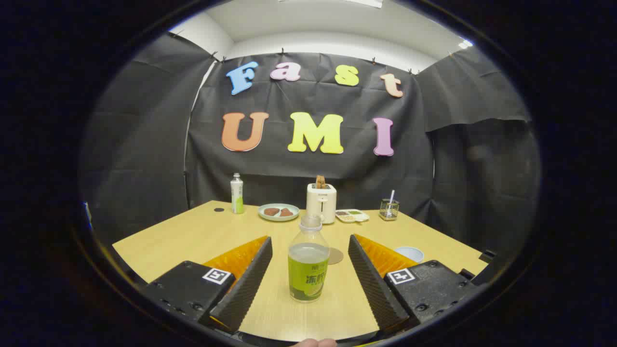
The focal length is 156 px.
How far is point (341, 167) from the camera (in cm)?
91.1
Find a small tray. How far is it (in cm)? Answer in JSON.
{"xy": [352, 216], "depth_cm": 68.8}
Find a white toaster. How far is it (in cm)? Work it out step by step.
Position in the image: (321, 202)
Endpoints: (307, 202), (336, 203)
Apparent size = √((336 − 307)² + (203 − 202)²) = 29 px
Actual size ≈ 11.8 cm
Distance = focal length × actual size / apparent size = 156 × 11.8 / 29 = 63.5 cm
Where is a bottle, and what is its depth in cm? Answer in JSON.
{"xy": [308, 262], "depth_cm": 17.0}
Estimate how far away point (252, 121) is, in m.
0.86
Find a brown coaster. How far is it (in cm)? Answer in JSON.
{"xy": [336, 256], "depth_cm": 37.9}
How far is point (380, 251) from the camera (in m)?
0.10
